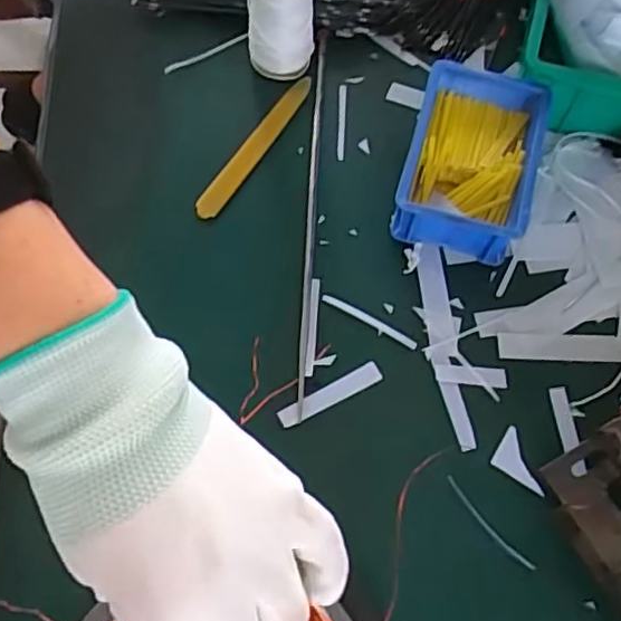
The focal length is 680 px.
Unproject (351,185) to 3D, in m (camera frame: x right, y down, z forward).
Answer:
(0.034, -0.104, 0.566)

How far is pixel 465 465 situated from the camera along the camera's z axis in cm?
47.4

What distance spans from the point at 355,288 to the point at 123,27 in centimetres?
33.6

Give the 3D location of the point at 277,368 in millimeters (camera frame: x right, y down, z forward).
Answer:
(-24, 43, 503)

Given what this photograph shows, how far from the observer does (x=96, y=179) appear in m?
0.572

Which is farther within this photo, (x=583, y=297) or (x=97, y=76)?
(x=97, y=76)

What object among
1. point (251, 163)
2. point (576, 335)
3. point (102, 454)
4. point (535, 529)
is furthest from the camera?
point (251, 163)

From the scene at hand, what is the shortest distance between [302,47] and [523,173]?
214 millimetres

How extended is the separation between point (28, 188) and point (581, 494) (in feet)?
1.235

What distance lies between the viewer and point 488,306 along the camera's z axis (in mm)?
523

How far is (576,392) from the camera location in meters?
0.498

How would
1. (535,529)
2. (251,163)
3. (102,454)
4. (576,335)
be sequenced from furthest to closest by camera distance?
1. (251,163)
2. (576,335)
3. (535,529)
4. (102,454)

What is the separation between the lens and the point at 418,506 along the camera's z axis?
0.459 m

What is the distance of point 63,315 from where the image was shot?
240 mm

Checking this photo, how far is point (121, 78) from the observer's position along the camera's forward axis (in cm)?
60.4

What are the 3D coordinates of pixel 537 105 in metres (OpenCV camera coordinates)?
(0.185, -0.167, 0.549)

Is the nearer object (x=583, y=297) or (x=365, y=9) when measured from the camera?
(x=583, y=297)

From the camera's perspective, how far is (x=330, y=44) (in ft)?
2.043

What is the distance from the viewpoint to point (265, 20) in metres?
0.557

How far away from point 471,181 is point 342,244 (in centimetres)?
11.4

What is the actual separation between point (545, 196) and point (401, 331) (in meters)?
0.174
